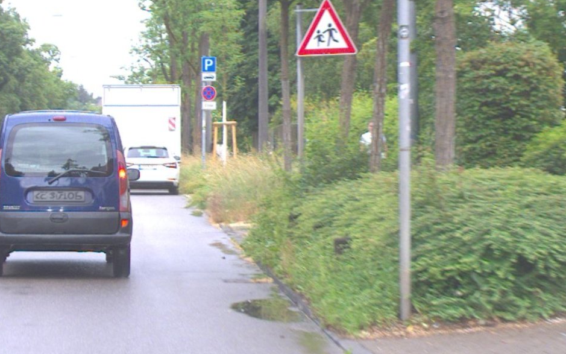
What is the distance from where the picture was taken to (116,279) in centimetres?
2179

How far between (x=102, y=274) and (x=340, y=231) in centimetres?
300

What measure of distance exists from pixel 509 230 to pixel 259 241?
1309 cm

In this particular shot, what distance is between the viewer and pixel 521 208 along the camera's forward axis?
15970mm

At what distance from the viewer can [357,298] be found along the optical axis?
16.5 metres

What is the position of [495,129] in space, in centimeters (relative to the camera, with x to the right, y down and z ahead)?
(352, -77, 3435)

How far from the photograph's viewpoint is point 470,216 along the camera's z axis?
16.1m

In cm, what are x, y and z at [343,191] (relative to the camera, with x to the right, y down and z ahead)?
(69, 16, 2367)

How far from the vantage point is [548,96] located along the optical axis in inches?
1355

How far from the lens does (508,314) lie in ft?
51.1

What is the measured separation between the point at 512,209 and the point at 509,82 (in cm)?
1829

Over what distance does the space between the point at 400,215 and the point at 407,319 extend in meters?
2.23

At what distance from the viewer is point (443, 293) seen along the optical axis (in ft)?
52.3

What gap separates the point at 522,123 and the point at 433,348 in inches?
797

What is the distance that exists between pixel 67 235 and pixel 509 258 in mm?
7317

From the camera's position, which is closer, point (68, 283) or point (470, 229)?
point (470, 229)

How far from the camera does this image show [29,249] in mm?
22247

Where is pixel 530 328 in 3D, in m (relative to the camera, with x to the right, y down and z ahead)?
(1.81, 1.10, 15.18)

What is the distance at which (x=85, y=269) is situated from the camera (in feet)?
77.1

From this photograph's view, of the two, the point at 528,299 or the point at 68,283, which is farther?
the point at 68,283
